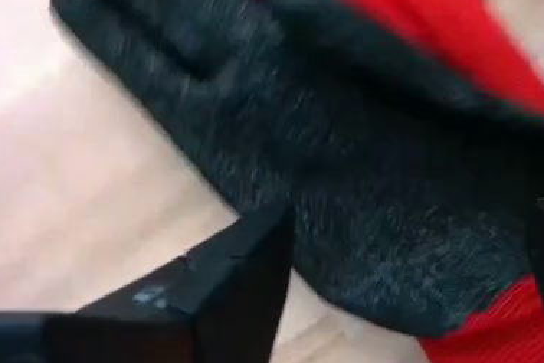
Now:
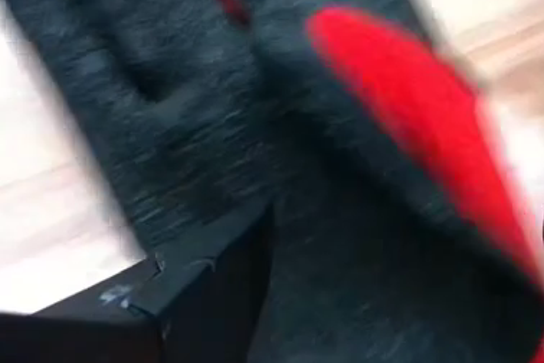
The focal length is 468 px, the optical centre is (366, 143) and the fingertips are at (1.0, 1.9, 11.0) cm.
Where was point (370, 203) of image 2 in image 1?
[408, 112]
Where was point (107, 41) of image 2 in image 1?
[157, 44]
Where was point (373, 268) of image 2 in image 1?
[429, 173]
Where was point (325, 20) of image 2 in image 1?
out of view
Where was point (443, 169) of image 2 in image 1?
[463, 60]
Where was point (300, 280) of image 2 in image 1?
[365, 195]
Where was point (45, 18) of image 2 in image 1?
[106, 40]
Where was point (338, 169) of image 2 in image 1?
[373, 90]
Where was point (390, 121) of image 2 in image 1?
[406, 37]
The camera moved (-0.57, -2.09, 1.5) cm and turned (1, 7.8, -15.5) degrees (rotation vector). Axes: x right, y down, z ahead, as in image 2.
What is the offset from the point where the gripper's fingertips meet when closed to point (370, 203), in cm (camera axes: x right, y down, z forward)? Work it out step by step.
Same point in image 1: (408, 112)
Lens distortion: small
Corrected for the turn = (408, 112) rotated by (-1, -7.8, 15.5) degrees = (351, 124)
Shift in y = 124 - 203 = -79 px
Pixels from centre = 124 - 143 = -19 px
Depth = (focal length × move down - pixels from centre × move ahead) / shift = (468 × (-2.09) - (-19) × 1.5) / (-79) = (-978.12 - (-28.5)) / (-79) = -949.62 / (-79) = 12.0 cm
Right of the camera = (x - centre x) × depth / focal length = (370 - 366) × 12.0 / 468 = 0.1 cm
Down from the camera = (y - centre y) × depth / focal length = (203 - 143) × 12.0 / 468 = 1.5 cm
From the fingertips = (right, down, depth) - fingertips = (0.1, 1.5, 12.0) - (1.0, 1.9, 11.0) = (-0.9, -0.4, 1.0) cm
If I closed now, would that point be between the fingertips? maybe
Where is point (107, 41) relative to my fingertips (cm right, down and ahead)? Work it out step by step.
Same point in image 1: (157, 44)
Lens distortion: small
Corrected for the turn = (157, 44) rotated by (-1, -7.8, 15.5) degrees = (114, -19)
Shift in y = -19 - 41 = -60 px
Pixels from centre = -19 - 143 = -162 px
Depth = (focal length × move down - pixels from centre × move ahead) / shift = (468 × (-2.09) - (-162) × 1.5) / (-60) = (-978.12 - (-243)) / (-60) = -735.12 / (-60) = 12.3 cm
Right of the camera = (x - centre x) × depth / focal length = (107 - 366) × 12.3 / 468 = -6.8 cm
Down from the camera = (y - centre y) × depth / focal length = (41 - 143) × 12.3 / 468 = -2.7 cm
From the fingertips = (right, down, depth) - fingertips = (-6.8, -2.7, 12.3) - (1.0, 1.9, 11.0) = (-7.8, -4.6, 1.3) cm
If I closed now, would that point be between the fingertips? no
